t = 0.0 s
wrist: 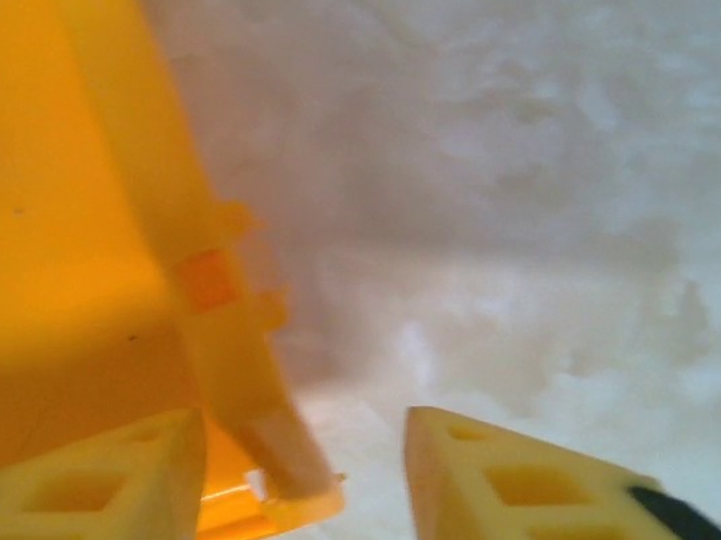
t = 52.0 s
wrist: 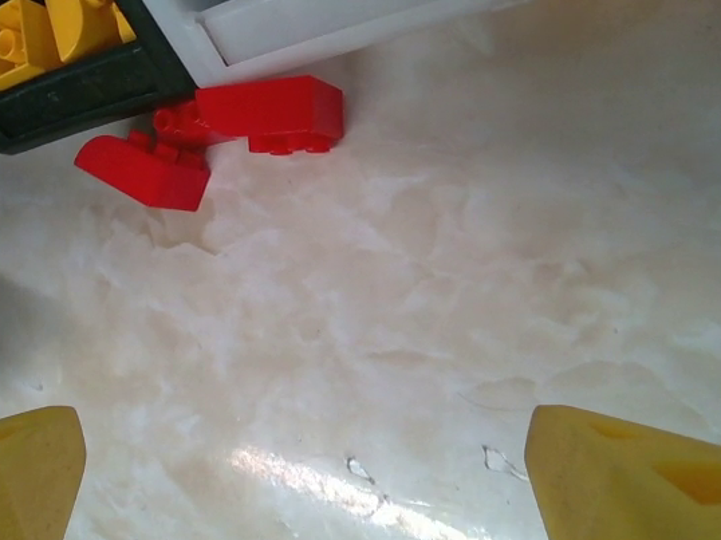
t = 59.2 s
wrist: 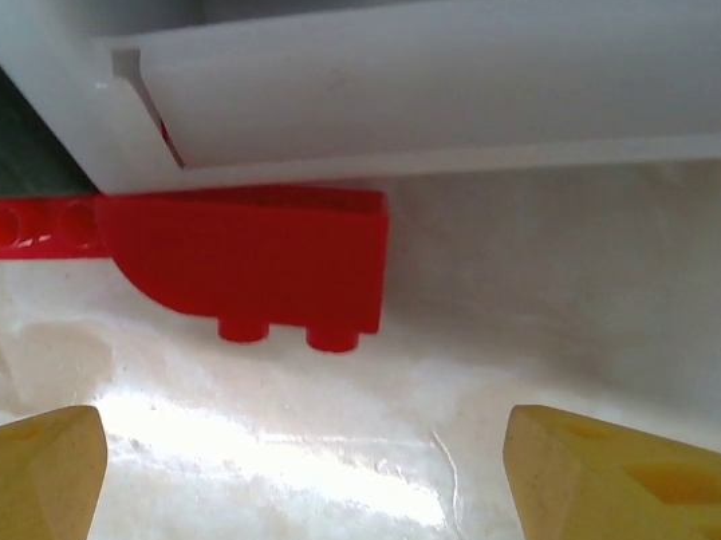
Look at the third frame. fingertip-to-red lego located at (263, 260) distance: 3 cm
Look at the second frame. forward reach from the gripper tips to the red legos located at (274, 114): 12 cm
